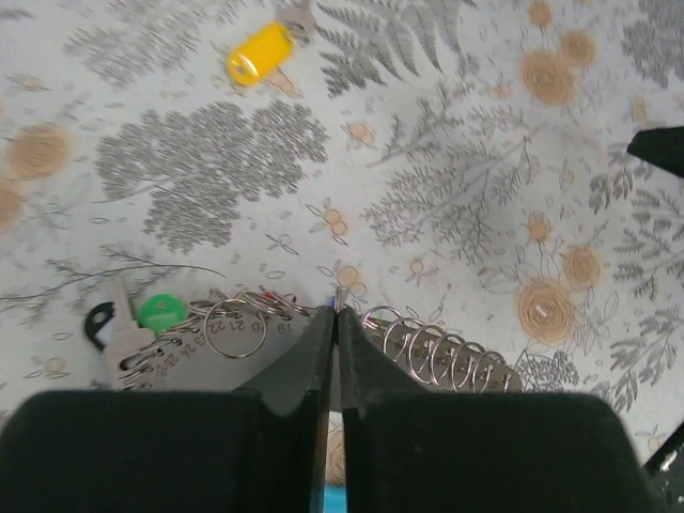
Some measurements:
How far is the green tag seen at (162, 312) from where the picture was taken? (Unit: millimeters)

The green tag seen at (162, 312) sits about 214mm away.

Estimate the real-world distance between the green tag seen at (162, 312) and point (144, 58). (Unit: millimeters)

I'd say 153mm.

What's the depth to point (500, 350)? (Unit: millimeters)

It's roughly 247mm from the lens.

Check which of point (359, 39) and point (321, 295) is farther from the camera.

Point (359, 39) is more distant.

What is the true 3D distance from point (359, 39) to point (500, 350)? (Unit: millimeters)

roughly 220mm

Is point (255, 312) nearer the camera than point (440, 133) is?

yes

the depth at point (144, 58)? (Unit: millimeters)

Close to 245mm.

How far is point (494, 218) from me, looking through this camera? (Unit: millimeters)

That's 265mm.

